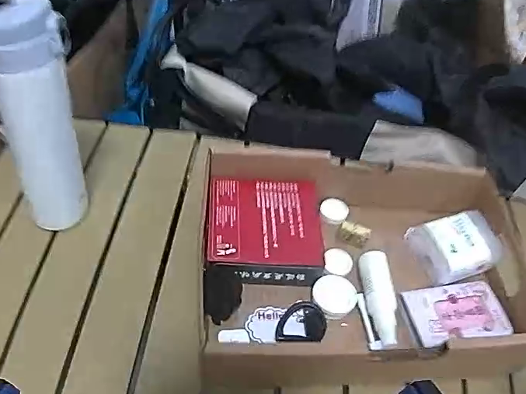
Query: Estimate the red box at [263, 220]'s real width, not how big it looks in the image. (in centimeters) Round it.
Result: 11 cm.
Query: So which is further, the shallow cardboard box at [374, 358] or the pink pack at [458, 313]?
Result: The pink pack.
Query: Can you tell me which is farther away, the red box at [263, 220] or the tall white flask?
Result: The red box.
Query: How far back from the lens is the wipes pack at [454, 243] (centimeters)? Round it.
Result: 42 cm.
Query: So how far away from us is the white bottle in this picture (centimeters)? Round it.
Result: 41 cm.
